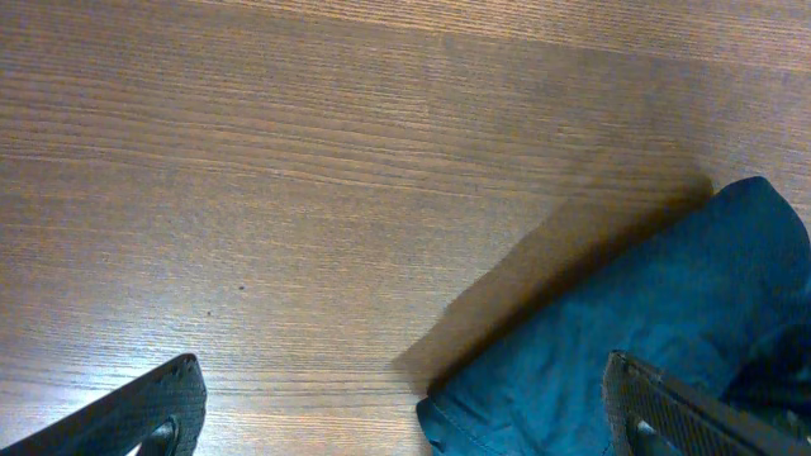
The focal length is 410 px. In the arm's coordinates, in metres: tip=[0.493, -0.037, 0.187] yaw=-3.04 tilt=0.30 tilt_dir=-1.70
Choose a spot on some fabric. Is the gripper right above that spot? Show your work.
Fabric: pixel (697, 302)
Going straight down, the gripper lands at: (385, 232)
Gap right in the picture ≈ 0.199 m
Gap up in the picture ≈ -0.037 m
Picture right, in the arm's axes = (cos(yaw), sin(yaw)) = (cos(-3.04), sin(-3.04)) = (-0.995, -0.101)
Picture up, in the arm's axes = (-sin(yaw), cos(yaw)) = (0.101, -0.995)
Move = gap right × picture right + gap up × picture up = 0.199 × (-0.995, -0.101) + (-0.037) × (0.101, -0.995) = (-0.202, 0.017) m
Goal = tip + move = (0.493, -0.037) + (-0.202, 0.017) = (0.291, -0.020) m
Length of the move = √((-0.202)² + 0.017²) = 0.203 m
Lined up (within 0.02 m)? 0.203 ≥ 0.02, so no
